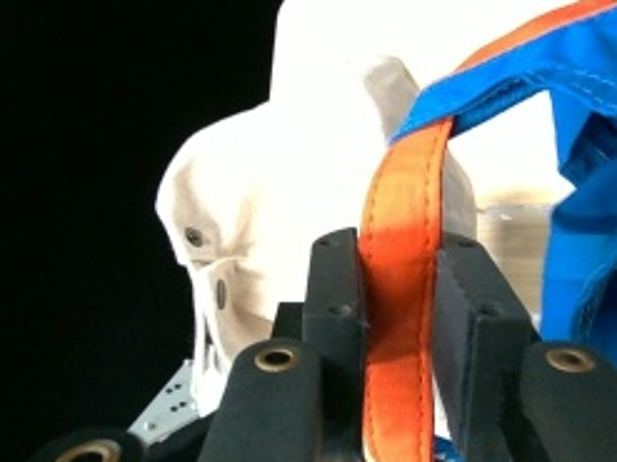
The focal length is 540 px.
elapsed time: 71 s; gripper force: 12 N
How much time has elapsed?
71 s
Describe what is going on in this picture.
A dark gripper has its two fingers on either side of an orange fabric strap with blue material attached to it. Behind it is a pale, off-white item with small metal fittings, and the left side of the background is black.
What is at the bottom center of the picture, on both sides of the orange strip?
Those are the dark fingers of a gripper.
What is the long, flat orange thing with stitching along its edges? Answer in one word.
Strap
From where this photo was taken, how far away is the point at (515, 116) in metres?
0.40
What distance separates the point at (56, 221) from the camera in metres?
1.20
Which is the closer of the two, the point at (221, 250) or the point at (151, 143)?
point at (221, 250)
Figure out whether the spot at (243, 228) or the point at (86, 203) is nearer the camera.
spot at (243, 228)
